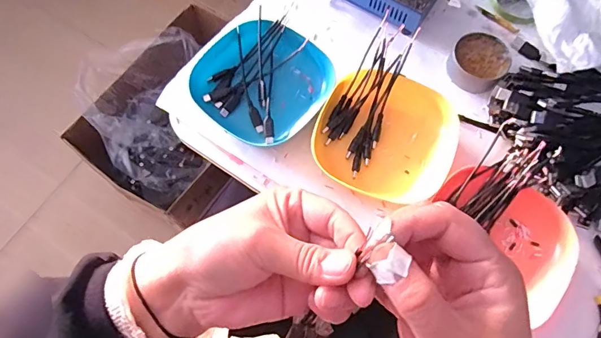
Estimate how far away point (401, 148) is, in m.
0.448
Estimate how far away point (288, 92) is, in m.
0.466
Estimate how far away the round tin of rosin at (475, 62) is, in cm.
50.0
